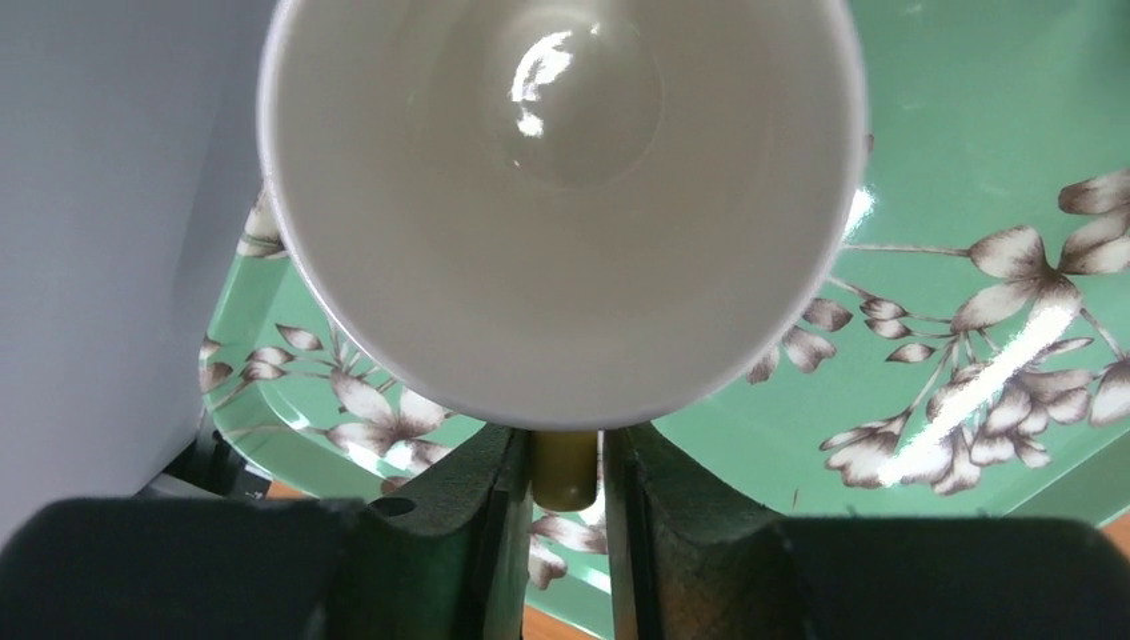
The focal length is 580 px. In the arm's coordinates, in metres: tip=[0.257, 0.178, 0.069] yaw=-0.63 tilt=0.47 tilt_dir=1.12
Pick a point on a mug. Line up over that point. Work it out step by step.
Mug: pixel (563, 170)
Going straight down, the gripper lands at: (570, 393)
Offset right in the picture ≈ -0.003 m
Offset up in the picture ≈ 0.056 m
Picture right, in the arm's axes = (cos(yaw), sin(yaw)) = (cos(-0.63), sin(-0.63)) = (0.808, -0.589)
Picture up, in the arm's axes = (-sin(yaw), cos(yaw)) = (0.589, 0.808)
Move = offset right × picture right + offset up × picture up = -0.003 × (0.808, -0.589) + 0.056 × (0.589, 0.808) = (0.031, 0.047) m
Target = tip + move = (0.257, 0.178) + (0.031, 0.047) = (0.288, 0.225) m
Distance to move = √(0.031² + 0.047²) = 0.056 m
Lined up before moving (within 0.02 m)? 0.056 ≥ 0.02, so no
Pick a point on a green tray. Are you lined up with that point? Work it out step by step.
Green tray: pixel (936, 400)
Going straight down, the gripper lands at: (570, 393)
Offset right in the picture ≈ 0.127 m
Offset up in the picture ≈ -0.030 m
Picture right, in the arm's axes = (cos(yaw), sin(yaw)) = (cos(-0.63), sin(-0.63)) = (0.808, -0.589)
Picture up, in the arm's axes = (-sin(yaw), cos(yaw)) = (0.589, 0.808)
Move = offset right × picture right + offset up × picture up = 0.127 × (0.808, -0.589) + (-0.030) × (0.589, 0.808) = (0.085, -0.099) m
Target = tip + move = (0.257, 0.178) + (0.085, -0.099) = (0.342, 0.079) m
Distance to move = √(0.085² + (-0.099)²) = 0.130 m
Lined up (within 0.02 m)? 0.130 ≥ 0.02, so no
